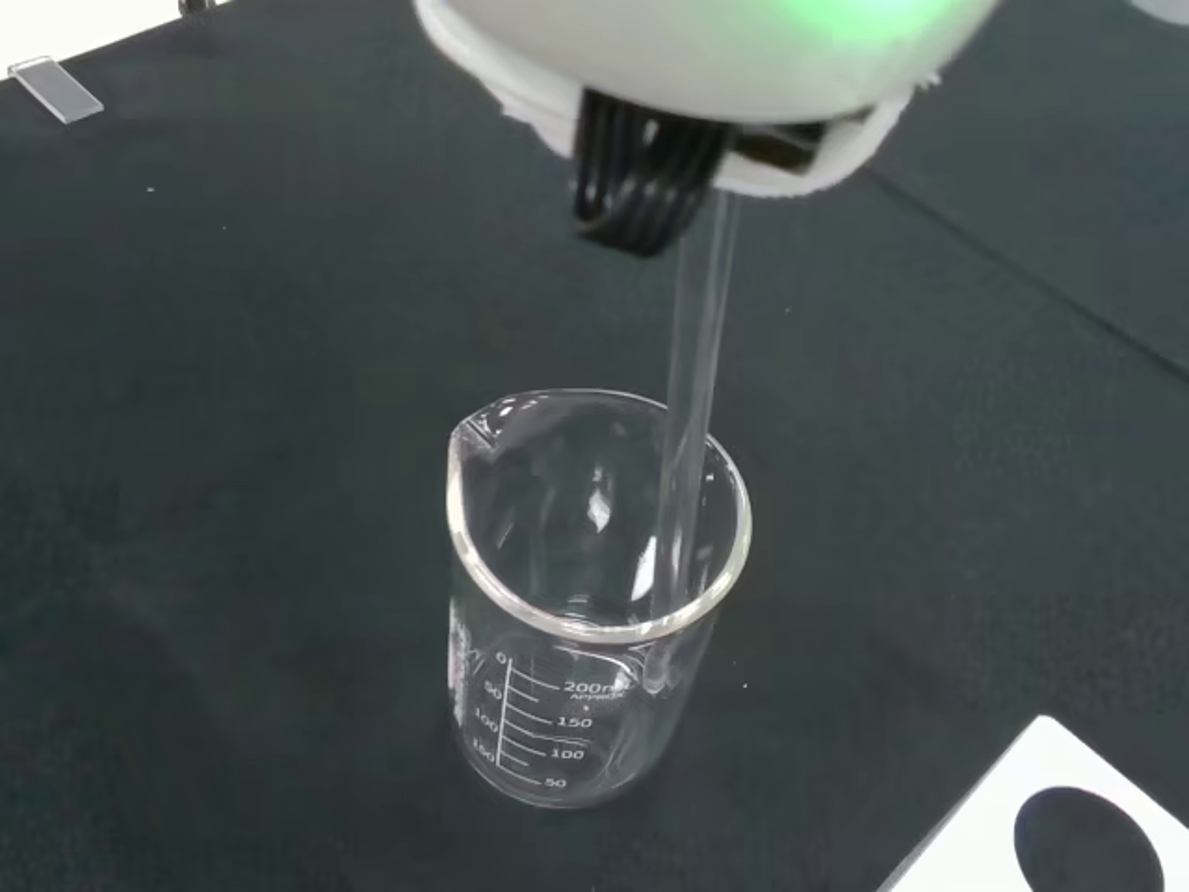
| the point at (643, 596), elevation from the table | 1.4 in |
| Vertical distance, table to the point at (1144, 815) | 3.2 in |
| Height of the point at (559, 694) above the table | 2.6 in |
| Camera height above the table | 11.6 in |
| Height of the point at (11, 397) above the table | 0.0 in |
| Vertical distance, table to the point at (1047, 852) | 3.2 in |
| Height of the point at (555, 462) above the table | 3.0 in |
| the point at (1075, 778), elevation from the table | 3.3 in |
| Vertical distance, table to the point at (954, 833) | 3.3 in |
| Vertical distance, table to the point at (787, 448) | 0.0 in |
